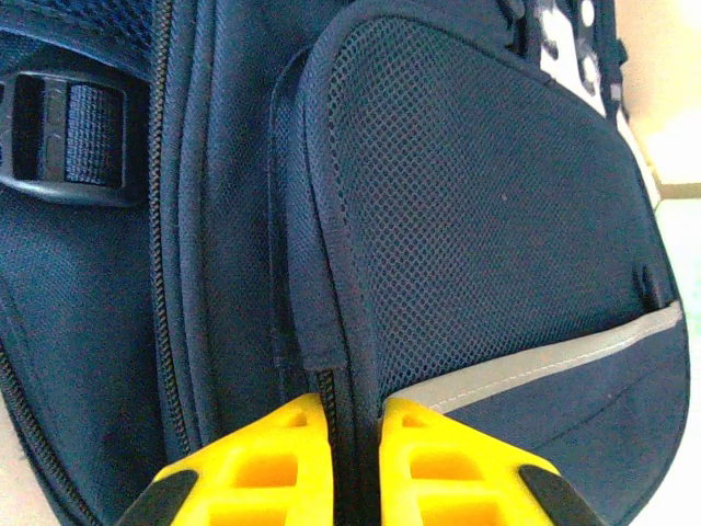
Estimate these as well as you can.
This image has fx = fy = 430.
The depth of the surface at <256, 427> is 0.077 m.
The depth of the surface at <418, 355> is 0.102 m.
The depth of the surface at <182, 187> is 0.090 m.
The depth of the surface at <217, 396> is 0.098 m.
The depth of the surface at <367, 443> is 0.082 m.
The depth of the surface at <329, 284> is 0.084 m.
